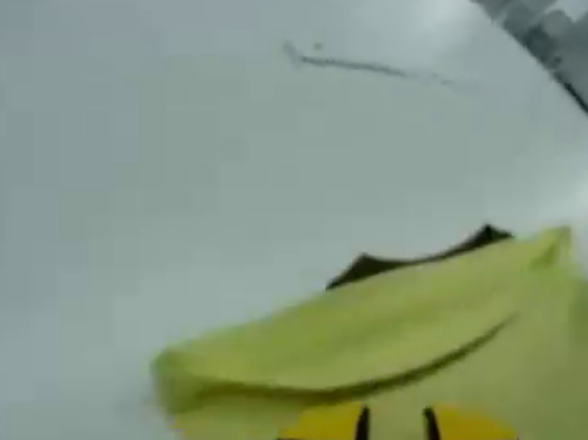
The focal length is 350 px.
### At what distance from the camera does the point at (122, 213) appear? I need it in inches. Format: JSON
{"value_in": 7.4}

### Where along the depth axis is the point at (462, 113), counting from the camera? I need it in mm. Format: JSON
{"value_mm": 357}

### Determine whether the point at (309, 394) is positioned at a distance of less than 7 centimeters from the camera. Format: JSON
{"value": false}

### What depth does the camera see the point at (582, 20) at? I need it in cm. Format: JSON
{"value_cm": 277.3}

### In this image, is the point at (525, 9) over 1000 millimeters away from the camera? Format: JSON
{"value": true}

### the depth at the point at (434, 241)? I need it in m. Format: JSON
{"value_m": 0.232}

